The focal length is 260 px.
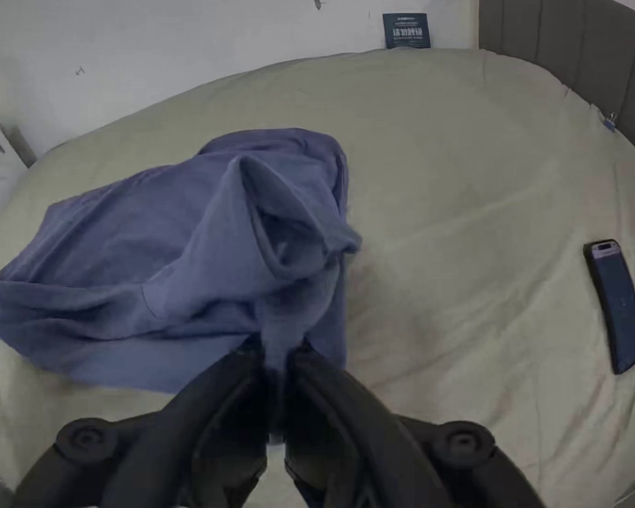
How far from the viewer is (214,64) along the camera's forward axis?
0.702m

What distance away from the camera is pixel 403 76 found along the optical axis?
49.6cm

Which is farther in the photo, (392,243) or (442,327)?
(392,243)

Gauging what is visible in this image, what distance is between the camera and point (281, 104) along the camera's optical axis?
48.0cm

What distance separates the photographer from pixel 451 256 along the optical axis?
234 mm

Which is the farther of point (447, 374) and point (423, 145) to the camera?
point (423, 145)

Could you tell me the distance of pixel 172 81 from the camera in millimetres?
705

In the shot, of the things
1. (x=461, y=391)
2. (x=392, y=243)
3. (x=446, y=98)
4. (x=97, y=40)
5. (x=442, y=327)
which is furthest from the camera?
(x=97, y=40)

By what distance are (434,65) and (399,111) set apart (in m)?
0.323

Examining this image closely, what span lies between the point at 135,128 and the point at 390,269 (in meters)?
0.791

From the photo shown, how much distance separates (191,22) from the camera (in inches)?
22.07

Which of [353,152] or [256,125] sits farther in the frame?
[256,125]

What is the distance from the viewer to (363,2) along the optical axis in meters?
0.611

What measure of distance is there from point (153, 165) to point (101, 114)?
73.9 cm

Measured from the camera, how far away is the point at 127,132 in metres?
0.589

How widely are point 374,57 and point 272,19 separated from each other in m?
0.367

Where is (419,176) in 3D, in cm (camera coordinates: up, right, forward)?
(9.0, 12.5, 29.7)

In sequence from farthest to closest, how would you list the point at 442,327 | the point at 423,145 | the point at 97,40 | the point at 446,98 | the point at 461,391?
1. the point at 97,40
2. the point at 446,98
3. the point at 423,145
4. the point at 442,327
5. the point at 461,391

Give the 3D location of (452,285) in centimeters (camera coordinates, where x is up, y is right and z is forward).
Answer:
(-3.0, 12.1, 21.8)

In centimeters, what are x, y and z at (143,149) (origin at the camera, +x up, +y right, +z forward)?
(23.0, -39.2, 47.2)

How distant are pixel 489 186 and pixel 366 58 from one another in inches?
24.09

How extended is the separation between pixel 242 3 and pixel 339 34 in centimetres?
35.5

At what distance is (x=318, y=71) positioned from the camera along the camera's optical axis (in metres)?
0.596
